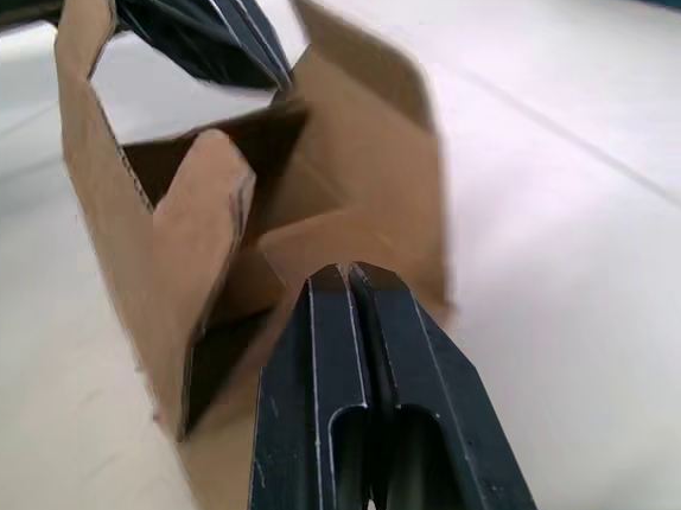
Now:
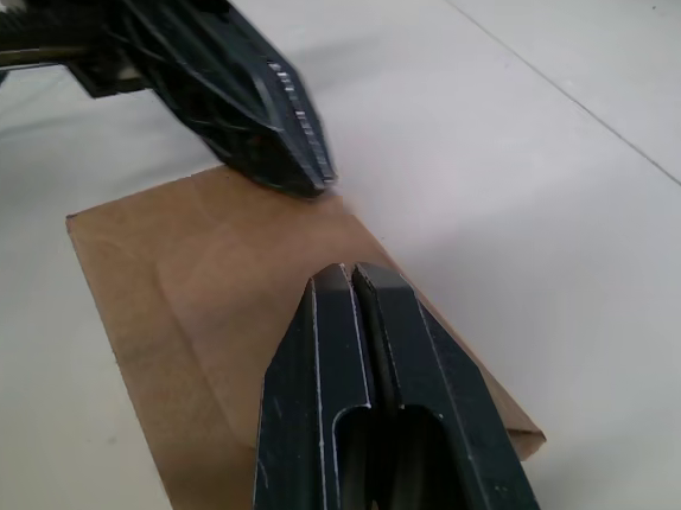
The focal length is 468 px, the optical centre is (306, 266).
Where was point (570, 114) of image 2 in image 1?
[501, 120]
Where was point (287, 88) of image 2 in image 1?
moved
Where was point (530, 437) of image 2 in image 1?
on the gripper
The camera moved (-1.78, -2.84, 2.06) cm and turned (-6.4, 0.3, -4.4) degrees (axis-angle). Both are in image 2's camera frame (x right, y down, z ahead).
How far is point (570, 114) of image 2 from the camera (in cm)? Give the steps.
In image 1: (501, 120)
Lens distortion: small
Corrected for the turn = (501, 120) rotated by (6.4, -0.3, 4.4) degrees = (519, 77)
Disparity in x = 519 - 570 = -51 px
Pixels from centre = 519 - 306 = 213 px
Depth = (focal length * move right - pixels from centre * move ahead) / disparity = (468 * (-1.78) - 213 * 2.06) / (-51) = (-833.04 - 438.78) / (-51) = -1271.82 / (-51) = 24.9 cm
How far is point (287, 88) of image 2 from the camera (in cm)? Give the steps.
In image 1: it moved, so can't triangulate
Depth ≈ 11.9 cm
